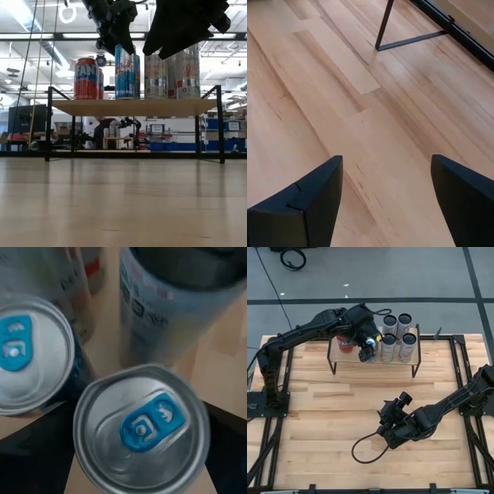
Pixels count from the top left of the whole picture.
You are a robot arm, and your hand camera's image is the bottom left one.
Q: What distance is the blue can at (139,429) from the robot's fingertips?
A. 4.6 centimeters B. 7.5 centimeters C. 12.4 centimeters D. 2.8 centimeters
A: D. 2.8 centimeters
